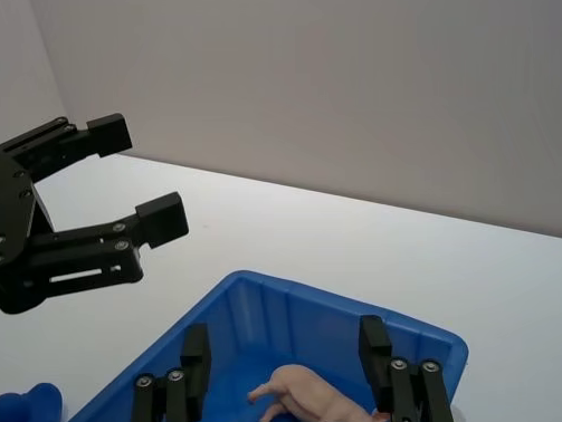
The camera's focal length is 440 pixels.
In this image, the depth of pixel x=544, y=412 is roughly 29.6 centimetres.
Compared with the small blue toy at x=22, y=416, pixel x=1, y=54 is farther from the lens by 41.6 centimetres.
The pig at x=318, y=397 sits 28.3 centimetres from the camera.
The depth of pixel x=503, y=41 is 41.8 centimetres.
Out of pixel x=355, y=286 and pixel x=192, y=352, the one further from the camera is pixel x=355, y=286.
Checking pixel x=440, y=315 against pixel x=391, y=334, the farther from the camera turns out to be pixel x=440, y=315.
